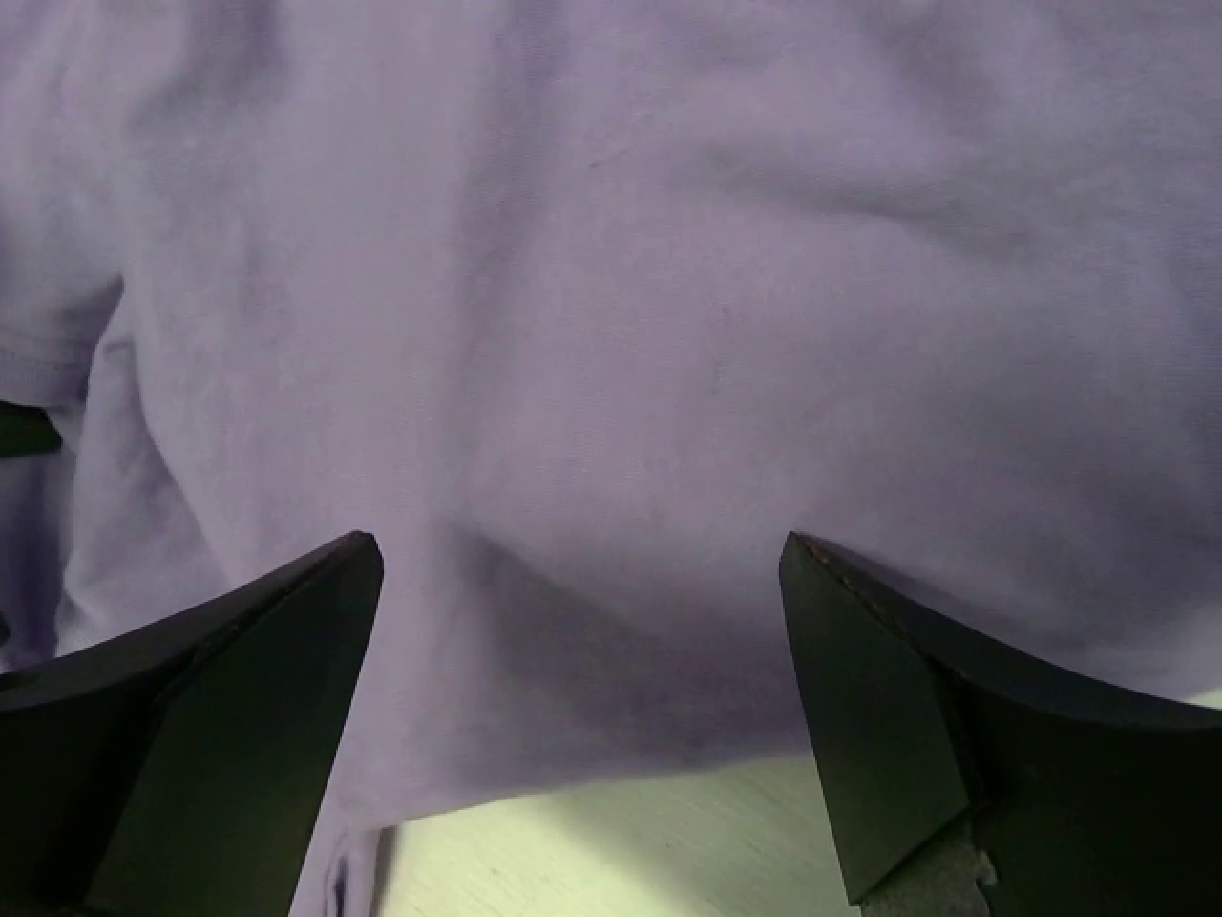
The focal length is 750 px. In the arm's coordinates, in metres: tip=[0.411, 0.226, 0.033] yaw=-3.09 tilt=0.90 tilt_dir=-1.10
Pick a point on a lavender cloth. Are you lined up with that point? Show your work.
Lavender cloth: pixel (575, 297)
Where the gripper would land if it went straight down: (604, 544)
Error right in the image: about -0.007 m
Error up in the image: about 0.052 m
Image right, in the arm's axes = (cos(yaw), sin(yaw)) = (cos(-3.09), sin(-3.09)) = (-0.999, -0.052)
Image up, in the arm's axes = (-sin(yaw), cos(yaw)) = (0.052, -0.999)
Move = error right * image right + error up * image up = -0.007 * (-0.999, -0.052) + 0.052 * (0.052, -0.999) = (0.010, -0.052) m
New position = tip + move = (0.411, 0.226) + (0.010, -0.052) = (0.421, 0.174) m
Distance to move = sqrt(0.010^2 + (-0.052)^2) = 0.053 m
Lined up (within 0.02 m)? 0.053 >= 0.02, so no
